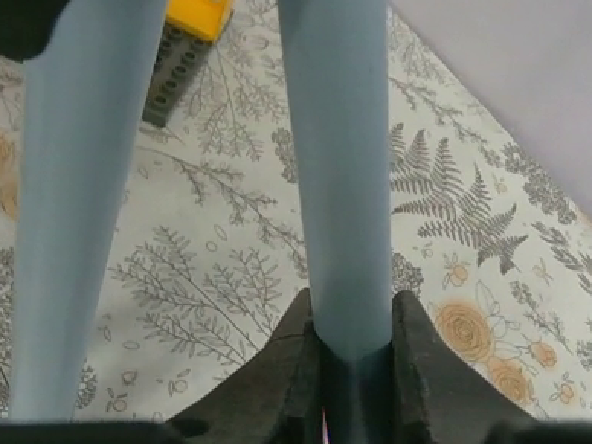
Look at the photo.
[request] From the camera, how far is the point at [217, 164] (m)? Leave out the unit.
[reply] 0.403
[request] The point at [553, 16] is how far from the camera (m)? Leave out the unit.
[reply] 0.470
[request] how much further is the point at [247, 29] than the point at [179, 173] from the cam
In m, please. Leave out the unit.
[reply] 0.099
